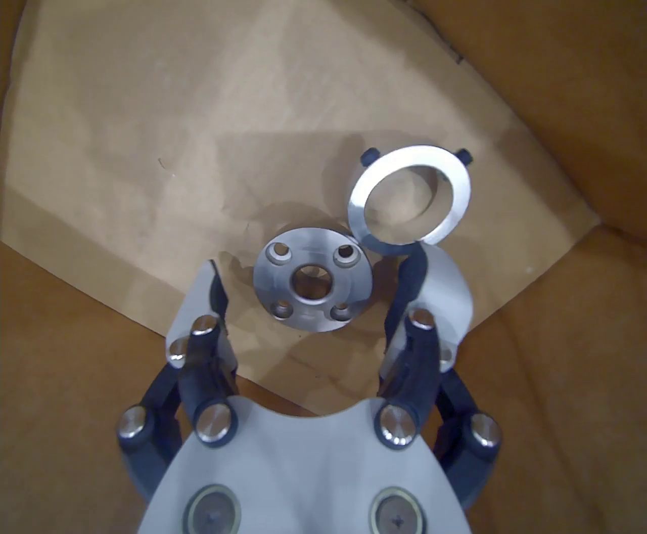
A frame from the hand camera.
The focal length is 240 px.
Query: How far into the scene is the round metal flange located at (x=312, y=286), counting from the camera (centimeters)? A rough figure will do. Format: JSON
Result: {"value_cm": 13}
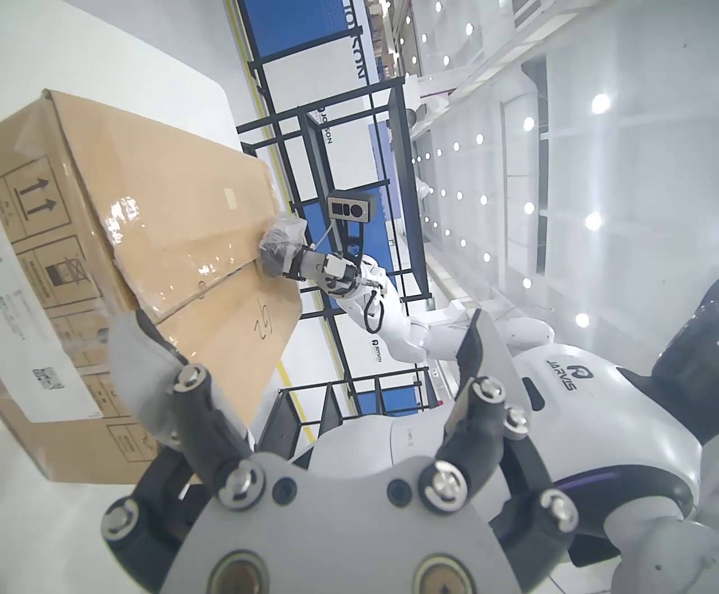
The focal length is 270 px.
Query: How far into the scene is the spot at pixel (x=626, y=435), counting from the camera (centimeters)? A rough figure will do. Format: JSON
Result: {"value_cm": 32}
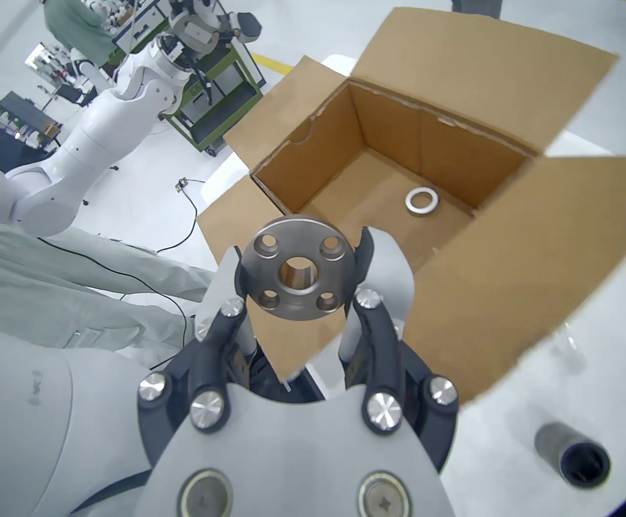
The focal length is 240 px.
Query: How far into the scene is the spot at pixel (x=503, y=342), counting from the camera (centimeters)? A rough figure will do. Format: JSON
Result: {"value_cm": 14}
